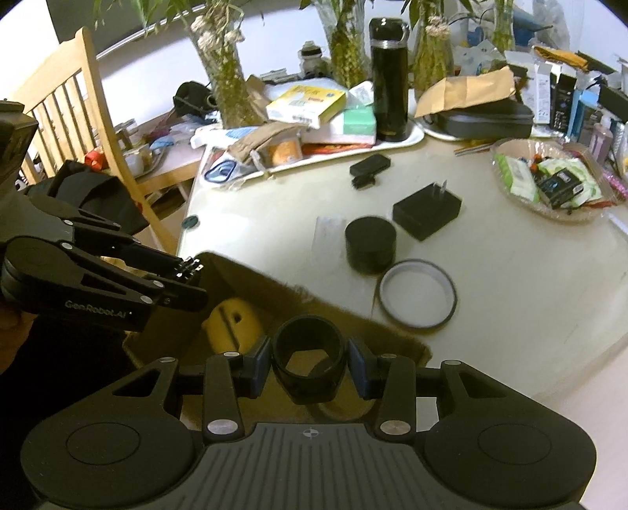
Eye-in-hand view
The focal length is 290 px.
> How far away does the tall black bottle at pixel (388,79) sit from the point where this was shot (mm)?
407 mm
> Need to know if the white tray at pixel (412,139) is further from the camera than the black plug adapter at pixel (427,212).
Yes
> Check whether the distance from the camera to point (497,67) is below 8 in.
No
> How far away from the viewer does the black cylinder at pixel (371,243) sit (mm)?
304 mm
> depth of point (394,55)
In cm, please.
36.9 cm
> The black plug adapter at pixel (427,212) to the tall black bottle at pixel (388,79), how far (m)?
0.260 m
